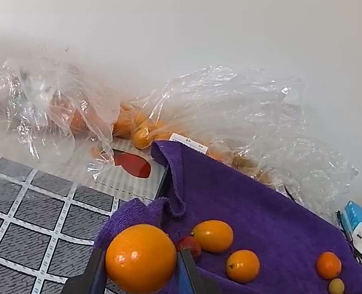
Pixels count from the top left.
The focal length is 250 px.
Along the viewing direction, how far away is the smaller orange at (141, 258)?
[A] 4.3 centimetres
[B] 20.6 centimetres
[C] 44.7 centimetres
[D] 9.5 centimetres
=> [D]
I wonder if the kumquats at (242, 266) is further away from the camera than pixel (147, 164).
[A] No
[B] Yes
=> [A]
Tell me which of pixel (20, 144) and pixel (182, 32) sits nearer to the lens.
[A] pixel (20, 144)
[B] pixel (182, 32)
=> [A]
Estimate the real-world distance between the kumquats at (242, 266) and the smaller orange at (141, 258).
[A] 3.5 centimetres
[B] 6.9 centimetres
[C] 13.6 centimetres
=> [C]
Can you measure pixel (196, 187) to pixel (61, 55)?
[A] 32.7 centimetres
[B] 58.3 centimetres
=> [A]
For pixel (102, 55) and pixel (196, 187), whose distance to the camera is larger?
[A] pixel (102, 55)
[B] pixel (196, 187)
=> [A]
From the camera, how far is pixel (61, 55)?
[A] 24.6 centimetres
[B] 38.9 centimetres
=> [B]
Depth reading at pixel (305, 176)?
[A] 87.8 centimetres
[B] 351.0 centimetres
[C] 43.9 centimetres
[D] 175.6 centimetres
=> [C]
